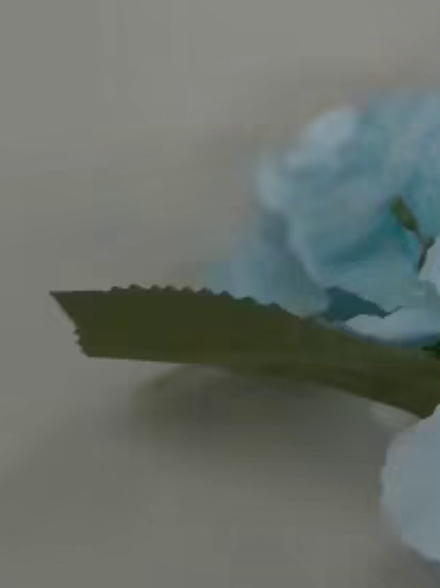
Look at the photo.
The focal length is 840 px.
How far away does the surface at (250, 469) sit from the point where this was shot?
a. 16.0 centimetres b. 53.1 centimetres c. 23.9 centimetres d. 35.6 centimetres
c.
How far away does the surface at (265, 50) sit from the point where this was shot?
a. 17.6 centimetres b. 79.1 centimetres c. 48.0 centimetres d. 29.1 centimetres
d.
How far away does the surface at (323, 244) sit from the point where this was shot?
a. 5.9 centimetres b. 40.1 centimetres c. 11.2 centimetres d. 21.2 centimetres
d.
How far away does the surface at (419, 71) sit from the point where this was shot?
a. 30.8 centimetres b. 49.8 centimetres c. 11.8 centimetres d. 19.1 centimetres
a.
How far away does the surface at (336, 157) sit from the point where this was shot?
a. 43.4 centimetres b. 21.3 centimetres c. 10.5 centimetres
b.
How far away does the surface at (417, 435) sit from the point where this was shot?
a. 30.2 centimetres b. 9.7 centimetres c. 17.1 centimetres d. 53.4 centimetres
c.
